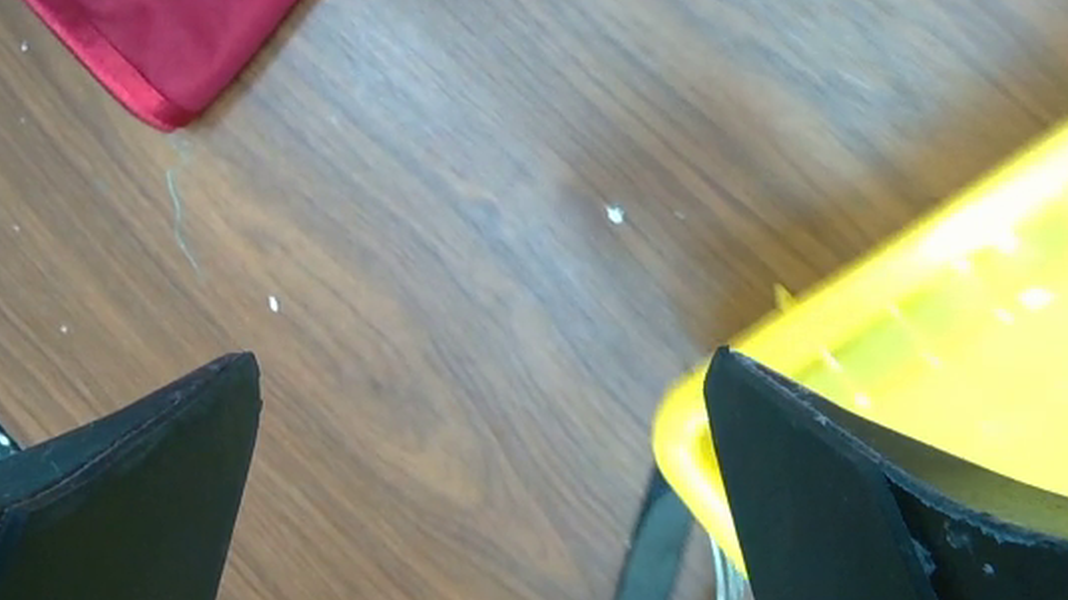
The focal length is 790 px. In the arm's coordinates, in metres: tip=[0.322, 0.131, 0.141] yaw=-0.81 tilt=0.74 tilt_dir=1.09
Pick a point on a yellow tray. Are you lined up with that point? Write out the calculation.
Yellow tray: pixel (965, 335)
Where the gripper would land if lowered straight down: (590, 259)
Offset right in the image ≈ 0.117 m
Offset up in the image ≈ -0.019 m
Image right, in the arm's axes = (cos(yaw), sin(yaw)) = (cos(-0.81), sin(-0.81)) = (0.689, -0.724)
Image up, in the arm's axes = (-sin(yaw), cos(yaw)) = (0.724, 0.689)
Move = offset right × image right + offset up × image up = 0.117 × (0.689, -0.724) + (-0.019) × (0.724, 0.689) = (0.067, -0.098) m
Target = tip + move = (0.322, 0.131) + (0.067, -0.098) = (0.389, 0.033) m
Distance to move = √(0.067² + (-0.098)²) = 0.119 m
Lined up (within 0.02 m)? 0.119 ≥ 0.02, so no
